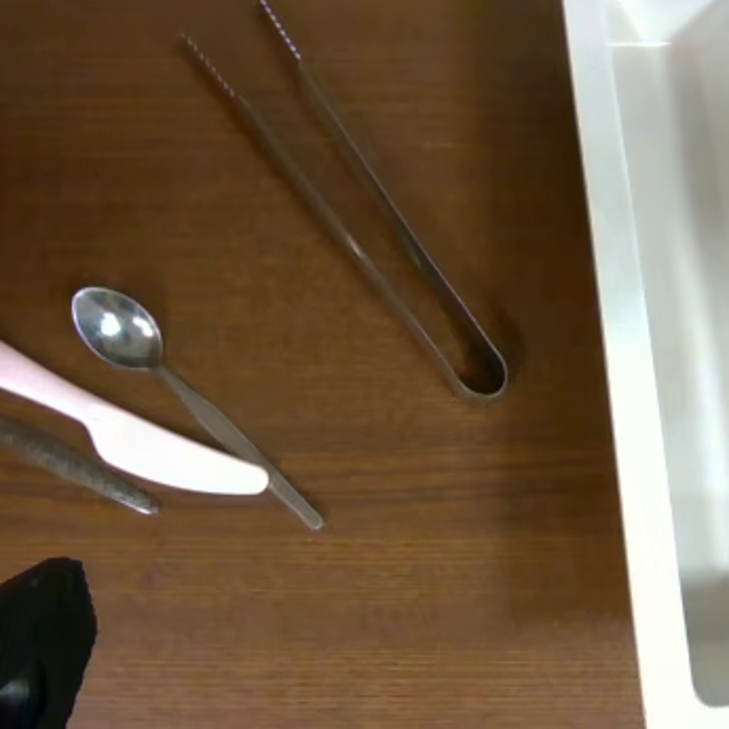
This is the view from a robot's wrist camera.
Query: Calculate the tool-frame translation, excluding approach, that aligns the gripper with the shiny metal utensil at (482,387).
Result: Go 2.8 centimetres right and 7.4 centimetres down.
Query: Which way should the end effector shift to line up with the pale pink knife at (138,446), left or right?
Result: My answer: left.
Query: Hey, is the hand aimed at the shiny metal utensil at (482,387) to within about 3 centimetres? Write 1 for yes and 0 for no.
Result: 0
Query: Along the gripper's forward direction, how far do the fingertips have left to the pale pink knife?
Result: 16.9 centimetres in the pointing direction.
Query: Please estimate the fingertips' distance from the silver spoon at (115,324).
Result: About 23.0 centimetres.
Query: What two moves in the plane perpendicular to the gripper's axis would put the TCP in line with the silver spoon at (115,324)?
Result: To line the gripper up with the silver spoon at (115,324) in its own frame, it should move 12.6 centimetres left and 4.2 centimetres down.
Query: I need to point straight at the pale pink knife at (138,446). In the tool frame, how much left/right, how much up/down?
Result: It's 11.8 centimetres left and 9.0 centimetres down in the gripper's frame.
